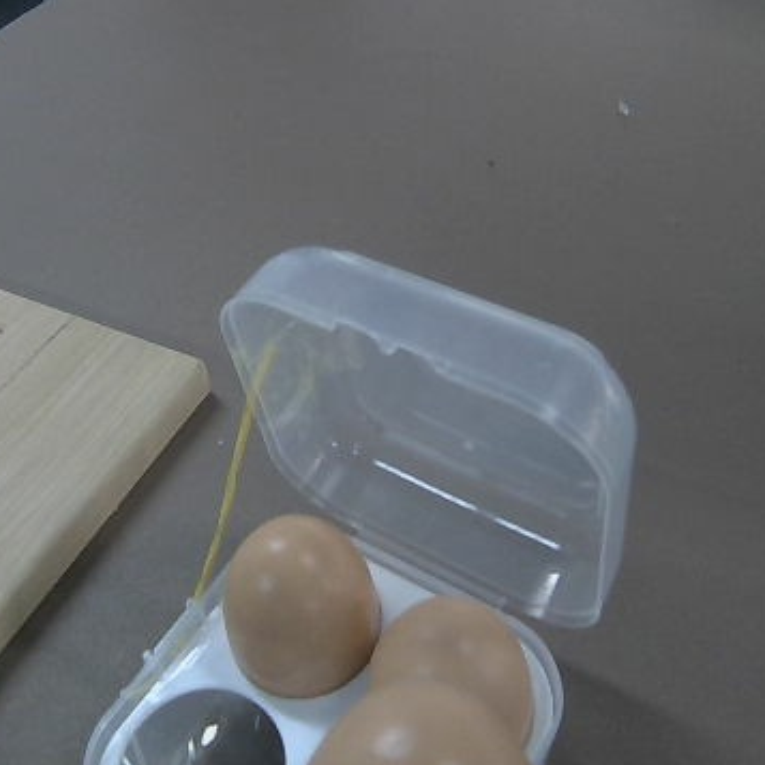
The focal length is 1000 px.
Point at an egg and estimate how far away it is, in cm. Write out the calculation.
Position in the image: (303, 613)
Opposite edges: (271, 522), (327, 691)
Apparent size = √((327 - 271)² + (691 - 522)²) = 178 px
True size ≈ 4.6 cm
Distance from the camera = focal length × true size / apparent size = 1000 × 4.6 / 178 = 25.8 cm
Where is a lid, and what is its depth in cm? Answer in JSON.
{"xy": [451, 423], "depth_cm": 27.2}
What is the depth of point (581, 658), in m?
0.300
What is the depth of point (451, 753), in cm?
14.4
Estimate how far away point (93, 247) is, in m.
0.466
